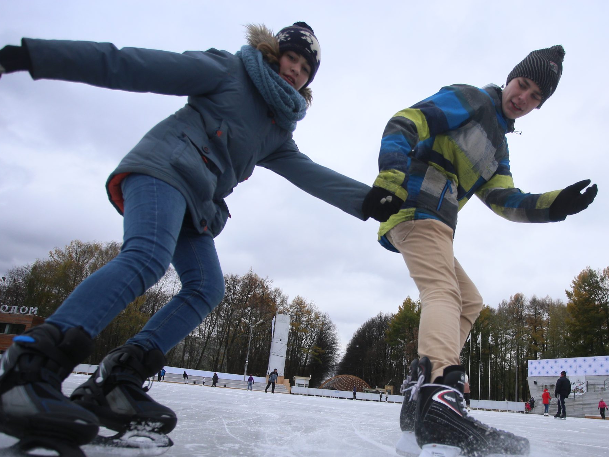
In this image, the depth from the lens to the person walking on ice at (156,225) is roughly 4 ft.
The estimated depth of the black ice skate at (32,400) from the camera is 3 ft.
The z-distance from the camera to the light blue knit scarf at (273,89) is 5 ft.
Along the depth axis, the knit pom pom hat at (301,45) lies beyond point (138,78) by 1 ft.
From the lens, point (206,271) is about 5 ft away.
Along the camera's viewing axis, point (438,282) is 5 ft out.
